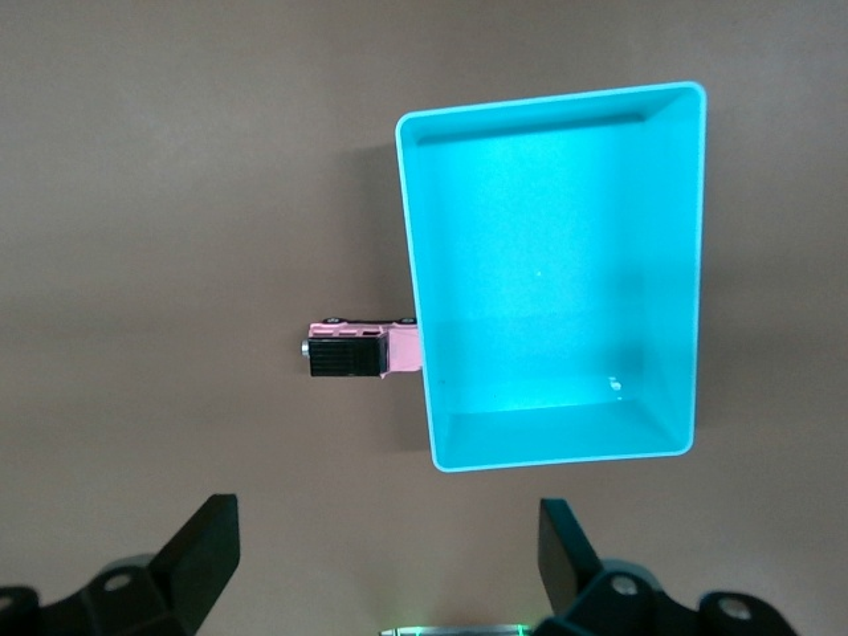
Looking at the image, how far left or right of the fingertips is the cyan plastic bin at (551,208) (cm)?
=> Right by 14.1 cm
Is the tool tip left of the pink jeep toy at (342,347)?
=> Nope
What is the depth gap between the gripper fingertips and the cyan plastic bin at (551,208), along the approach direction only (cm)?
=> 37.1 cm
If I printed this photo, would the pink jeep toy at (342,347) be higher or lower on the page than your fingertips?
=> Higher
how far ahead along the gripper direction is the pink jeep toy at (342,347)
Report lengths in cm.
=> 35.5 cm
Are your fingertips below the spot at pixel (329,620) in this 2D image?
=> Nope
